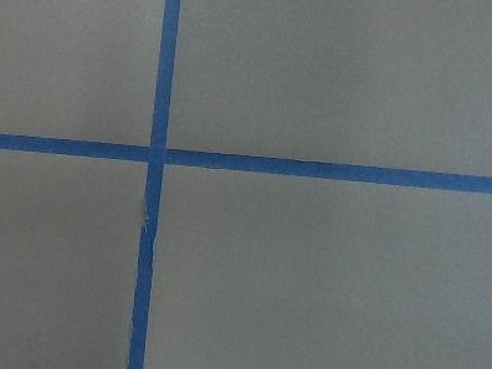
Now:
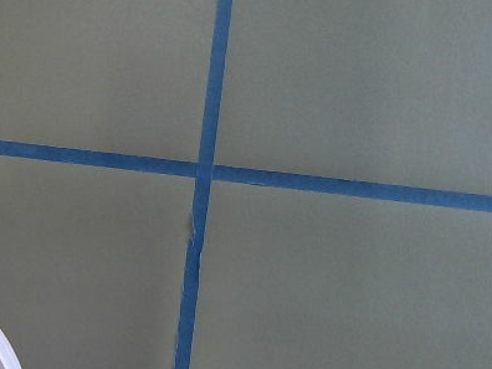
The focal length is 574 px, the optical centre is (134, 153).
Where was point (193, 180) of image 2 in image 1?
[145, 165]
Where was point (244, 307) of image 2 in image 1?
[199, 293]
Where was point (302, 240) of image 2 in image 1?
[257, 223]
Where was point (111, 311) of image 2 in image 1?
[63, 302]
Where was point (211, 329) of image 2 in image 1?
[166, 317]
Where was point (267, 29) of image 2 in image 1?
[219, 7]
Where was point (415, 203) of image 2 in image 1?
[370, 182]
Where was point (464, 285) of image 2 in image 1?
[419, 264]
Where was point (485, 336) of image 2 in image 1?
[441, 315]
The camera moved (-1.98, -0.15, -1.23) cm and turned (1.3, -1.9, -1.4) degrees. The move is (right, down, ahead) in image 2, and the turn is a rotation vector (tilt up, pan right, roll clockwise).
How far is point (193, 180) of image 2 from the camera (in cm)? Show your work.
Same point in image 1: (145, 165)
Lens distortion: small
Without the rotation = (145, 165) rotated by (-1.3, 1.9, 1.4) degrees = (164, 179)
Parallax in x = 164 − 193 = -29 px
Pixels from centre = 164 − 134 = 30 px
Depth = (focal length × move right − pixels from centre × move ahead) ÷ parallax = (574 × (-1.98) − 30 × (-1.23)) ÷ (-29) = (-1136.52 − (-36.9)) ÷ (-29) = -1099.62 ÷ (-29) = 37.9 cm
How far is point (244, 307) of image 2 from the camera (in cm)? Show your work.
Same point in image 1: (199, 293)
Lens distortion: small
Without the rotation = (199, 293) rotated by (-1.3, 1.9, 1.4) degrees = (215, 309)
Parallax in x = 215 − 244 = -29 px
Pixels from centre = 215 − 134 = 81 px
Depth = (focal length × move right − pixels from centre × move ahead) ÷ parallax = (574 × (-1.98) − 81 × (-1.23)) ÷ (-29) = (-1136.52 − (-99.63)) ÷ (-29) = -1036.89 ÷ (-29) = 35.8 cm
